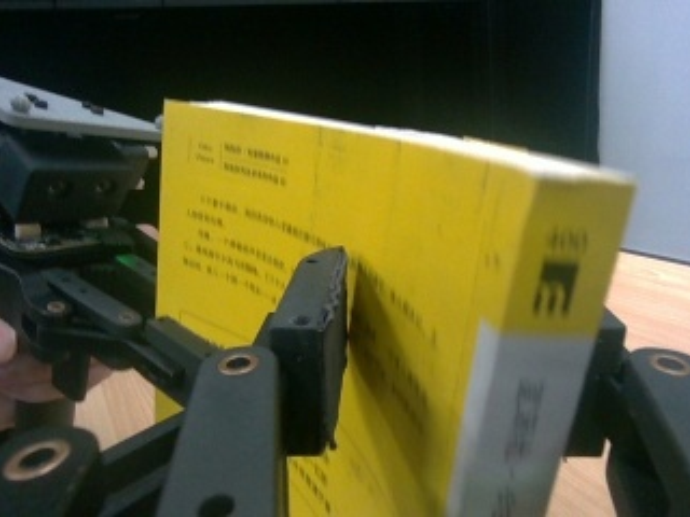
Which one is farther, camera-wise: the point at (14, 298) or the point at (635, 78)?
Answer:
The point at (635, 78)
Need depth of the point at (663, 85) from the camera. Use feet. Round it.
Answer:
5ft
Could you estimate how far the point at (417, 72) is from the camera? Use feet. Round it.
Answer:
5ft
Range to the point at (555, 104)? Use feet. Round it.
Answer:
5ft
